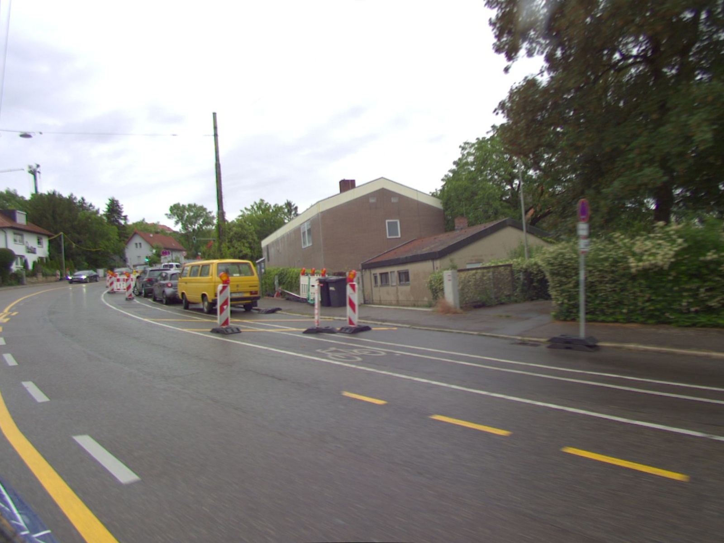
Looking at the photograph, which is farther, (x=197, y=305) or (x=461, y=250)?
(x=461, y=250)

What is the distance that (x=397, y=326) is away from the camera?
12.3 m

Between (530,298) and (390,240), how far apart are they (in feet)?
85.5

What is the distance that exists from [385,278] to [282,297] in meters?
13.4

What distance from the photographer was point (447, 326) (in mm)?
11860

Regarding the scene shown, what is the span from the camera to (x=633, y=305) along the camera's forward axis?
9.72m

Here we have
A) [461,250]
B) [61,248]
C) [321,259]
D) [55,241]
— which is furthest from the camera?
[55,241]

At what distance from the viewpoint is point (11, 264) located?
45.2 m

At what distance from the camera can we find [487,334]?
10.6 meters

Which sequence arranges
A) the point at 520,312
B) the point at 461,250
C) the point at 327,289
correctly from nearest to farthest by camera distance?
the point at 520,312 < the point at 327,289 < the point at 461,250

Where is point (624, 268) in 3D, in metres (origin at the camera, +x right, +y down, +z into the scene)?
(5.59, -0.06, 9.61)

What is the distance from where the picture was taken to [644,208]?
1169cm

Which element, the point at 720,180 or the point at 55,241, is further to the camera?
the point at 55,241

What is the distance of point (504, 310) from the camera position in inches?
575

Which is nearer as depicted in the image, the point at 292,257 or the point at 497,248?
the point at 497,248

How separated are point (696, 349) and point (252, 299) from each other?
43.2 feet

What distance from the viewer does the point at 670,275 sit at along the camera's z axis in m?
8.98

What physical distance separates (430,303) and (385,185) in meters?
14.0

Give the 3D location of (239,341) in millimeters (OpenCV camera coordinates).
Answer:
(-2952, 1650, 10898)

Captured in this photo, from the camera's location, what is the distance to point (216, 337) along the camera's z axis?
36.6ft

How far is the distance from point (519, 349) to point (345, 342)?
3840 mm

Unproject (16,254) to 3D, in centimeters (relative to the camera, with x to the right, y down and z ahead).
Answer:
(-4131, -205, 5409)

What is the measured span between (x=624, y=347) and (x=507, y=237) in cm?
1973
